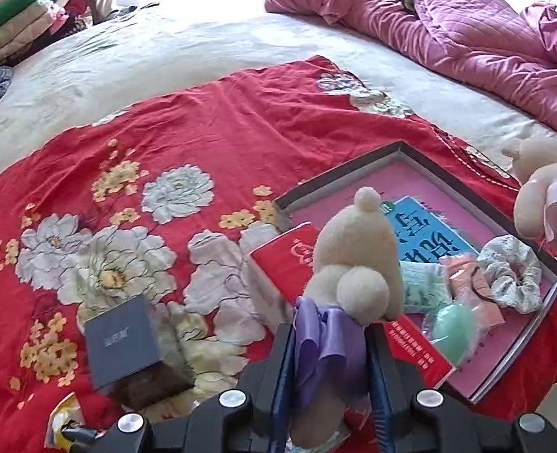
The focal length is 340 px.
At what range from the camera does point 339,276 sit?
11.7 cm

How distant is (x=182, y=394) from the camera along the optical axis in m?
0.291

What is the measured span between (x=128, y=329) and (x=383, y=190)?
352 millimetres

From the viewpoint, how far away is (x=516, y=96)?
598 millimetres

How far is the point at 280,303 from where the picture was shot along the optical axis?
25.8 cm

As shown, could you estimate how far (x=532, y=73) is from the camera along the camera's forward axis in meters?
0.589

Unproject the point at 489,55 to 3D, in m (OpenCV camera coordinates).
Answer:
(0.496, -0.437, 0.640)

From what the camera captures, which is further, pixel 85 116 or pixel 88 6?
pixel 88 6

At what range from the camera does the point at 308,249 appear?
284 millimetres

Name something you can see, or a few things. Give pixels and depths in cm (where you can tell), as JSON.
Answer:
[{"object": "pink quilt", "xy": [491, 42], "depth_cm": 65.7}, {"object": "white scrunchie", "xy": [514, 269], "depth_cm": 33.3}, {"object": "dark-rimmed pink tray", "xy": [408, 153], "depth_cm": 46.7}, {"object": "red floral blanket", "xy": [204, 125], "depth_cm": 57.3}, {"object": "purple dress", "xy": [327, 348], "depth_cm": 8.8}, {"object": "snack wrapper", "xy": [65, 424]}]

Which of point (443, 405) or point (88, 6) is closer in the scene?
point (443, 405)

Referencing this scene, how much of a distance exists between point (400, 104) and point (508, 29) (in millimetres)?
500

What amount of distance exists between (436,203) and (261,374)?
403 mm

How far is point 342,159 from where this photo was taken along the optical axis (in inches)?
19.21

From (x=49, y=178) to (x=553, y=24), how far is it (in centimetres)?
122.5

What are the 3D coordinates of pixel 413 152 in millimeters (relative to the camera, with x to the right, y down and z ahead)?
(193, -111, 458)

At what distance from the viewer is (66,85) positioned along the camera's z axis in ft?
2.677
